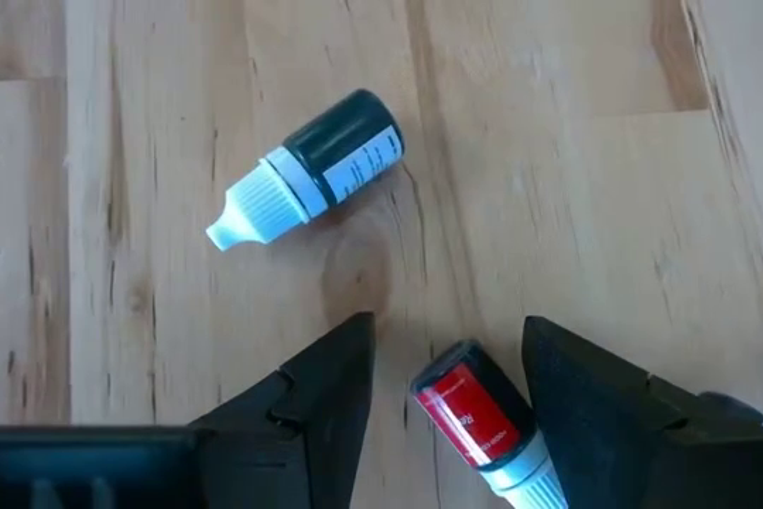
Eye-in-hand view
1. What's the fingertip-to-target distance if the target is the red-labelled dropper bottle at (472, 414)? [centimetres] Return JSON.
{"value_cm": 2.0}
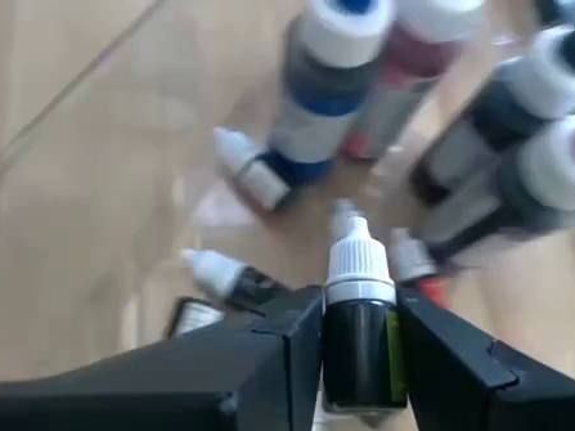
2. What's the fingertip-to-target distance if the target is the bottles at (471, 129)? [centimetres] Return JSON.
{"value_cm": 9.4}
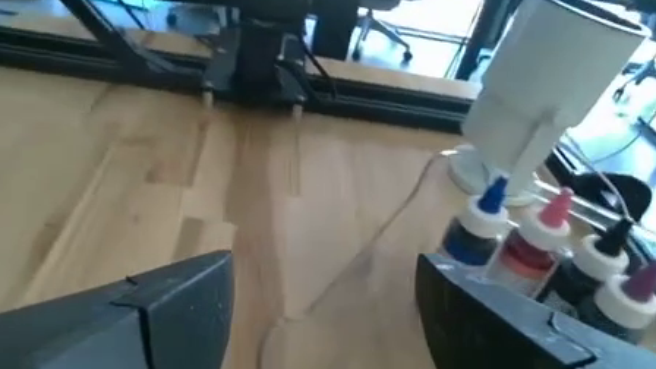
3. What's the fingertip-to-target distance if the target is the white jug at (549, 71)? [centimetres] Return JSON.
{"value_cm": 38.7}
